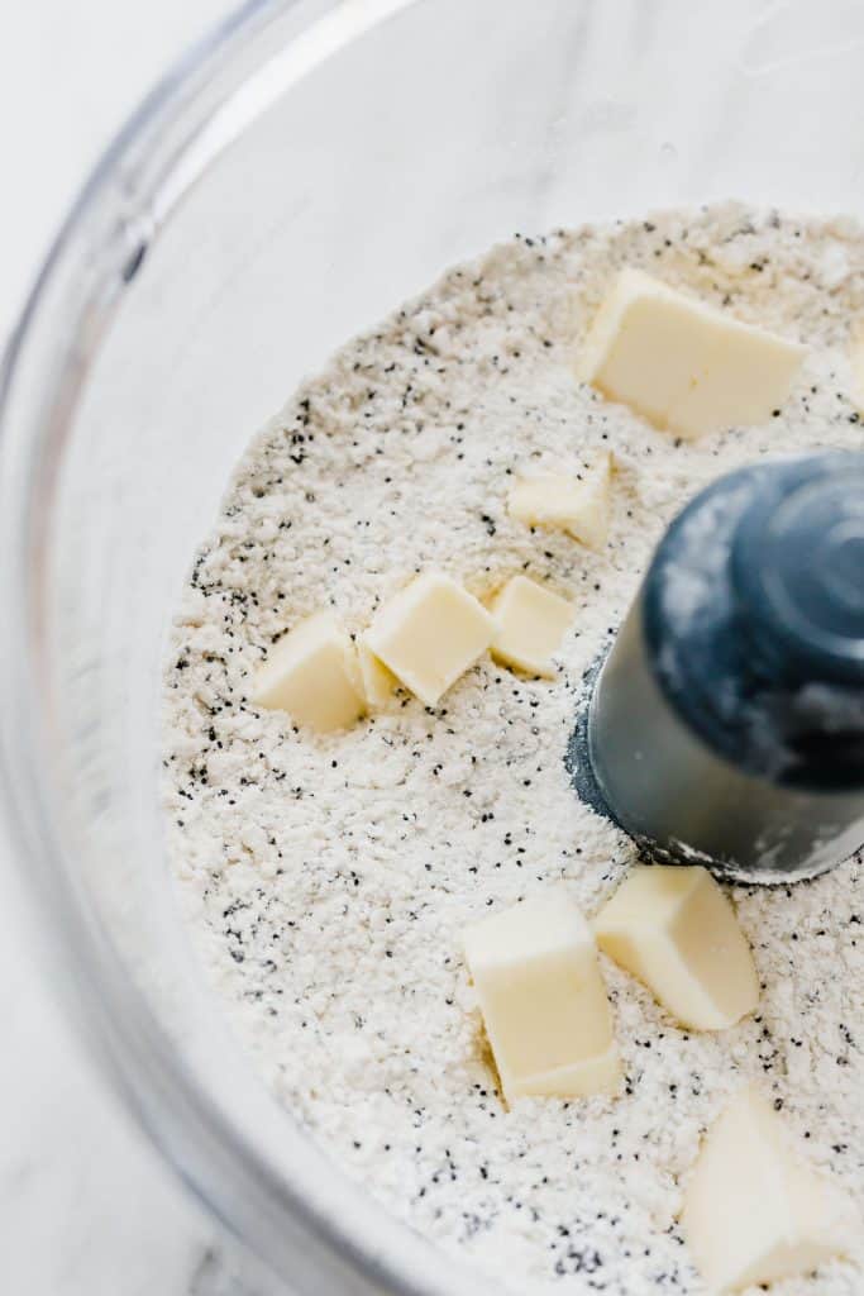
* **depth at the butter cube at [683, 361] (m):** 0.312
